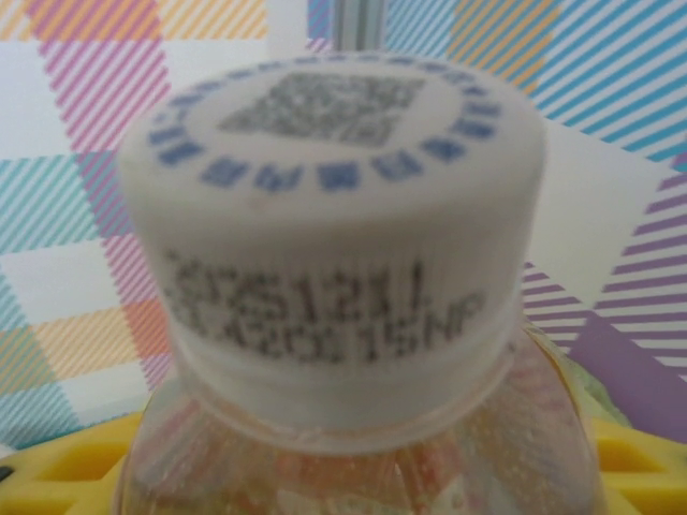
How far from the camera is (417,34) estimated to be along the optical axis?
0.33 m

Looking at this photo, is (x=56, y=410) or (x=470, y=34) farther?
(x=56, y=410)

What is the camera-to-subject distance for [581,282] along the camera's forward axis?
24.4 centimetres

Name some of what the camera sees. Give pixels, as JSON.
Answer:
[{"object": "bottle", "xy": [333, 215]}]

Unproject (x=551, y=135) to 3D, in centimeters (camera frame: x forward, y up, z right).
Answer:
(24.3, 7.2, 12.3)

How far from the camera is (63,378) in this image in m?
0.48

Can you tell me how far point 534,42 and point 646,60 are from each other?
67 mm

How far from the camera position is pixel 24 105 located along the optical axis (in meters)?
0.33

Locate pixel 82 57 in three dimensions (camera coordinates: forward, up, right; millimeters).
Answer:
(325, 157, -199)

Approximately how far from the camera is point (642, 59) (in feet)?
0.63

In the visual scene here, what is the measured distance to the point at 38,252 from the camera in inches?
15.45

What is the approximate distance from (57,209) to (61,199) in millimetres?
12

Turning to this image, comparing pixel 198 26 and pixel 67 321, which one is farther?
pixel 67 321

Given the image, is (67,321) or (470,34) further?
(67,321)

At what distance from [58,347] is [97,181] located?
0.20 meters

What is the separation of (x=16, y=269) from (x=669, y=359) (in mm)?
504

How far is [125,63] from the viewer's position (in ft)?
1.11

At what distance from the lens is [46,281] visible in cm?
41.1
